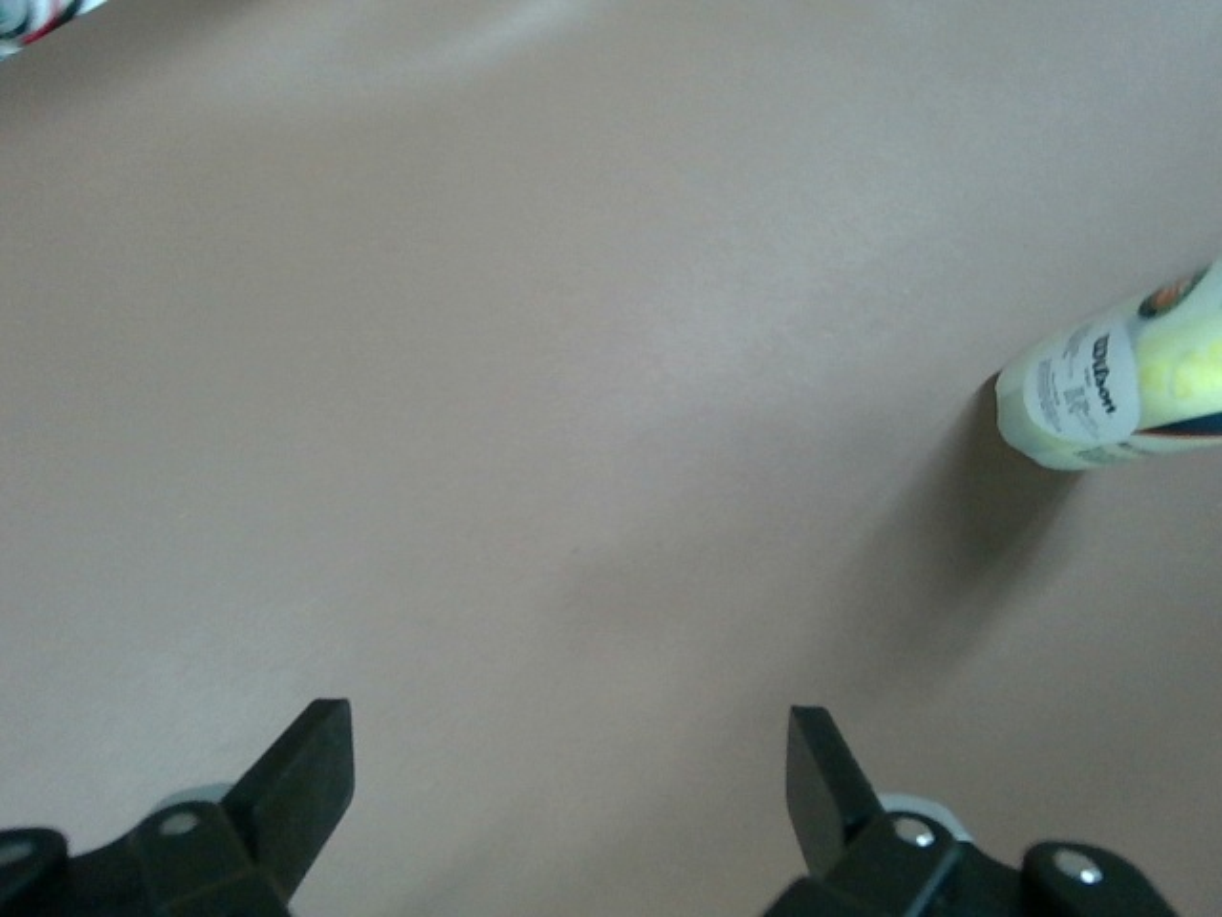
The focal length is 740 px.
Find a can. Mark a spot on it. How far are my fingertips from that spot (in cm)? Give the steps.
Where the fingertips would meet: pixel (570, 746), depth ~ 16.4 cm
Can: pixel (1108, 383), depth ~ 32.6 cm
Ahead = object depth - fingertip depth = 32.6 - 16.4 = 16.2 cm
Right of the fingertips ~ 22.9 cm
Down from the fingertips ~ -9.9 cm
Straight-line distance = sqrt(ahead**2 + right**2 + down**2) = sqrt(16.2**2 + 22.9**2 + (-9.9)**2) = 29.7 cm
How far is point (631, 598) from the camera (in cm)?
37.5
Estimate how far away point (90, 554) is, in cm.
34.6
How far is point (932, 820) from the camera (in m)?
0.105
